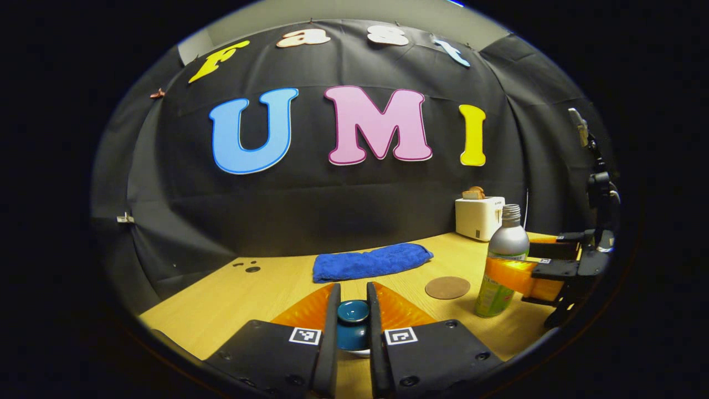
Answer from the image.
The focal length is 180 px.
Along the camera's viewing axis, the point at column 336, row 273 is 42.5 centimetres out.
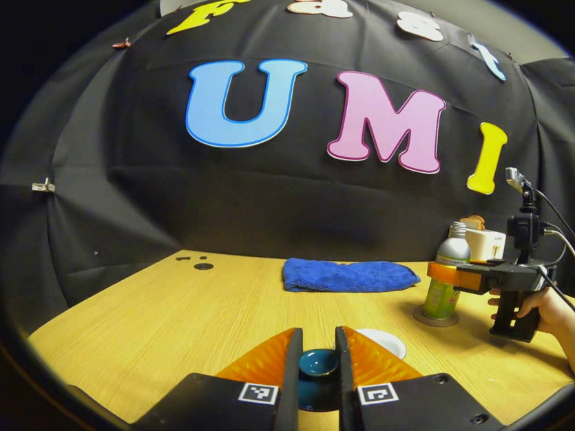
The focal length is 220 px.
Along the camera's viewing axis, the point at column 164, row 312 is 29.4 centimetres out.
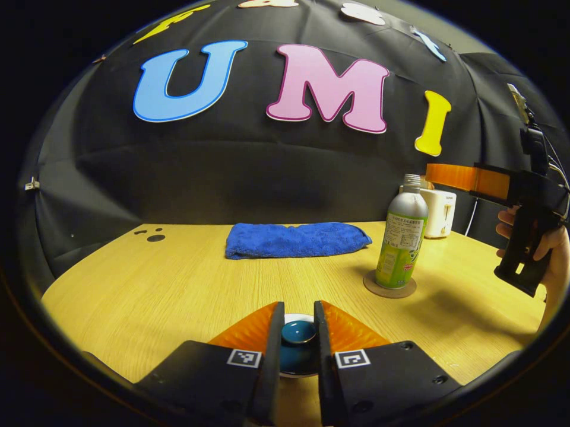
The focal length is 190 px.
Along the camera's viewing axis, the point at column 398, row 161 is 53.9 centimetres out.
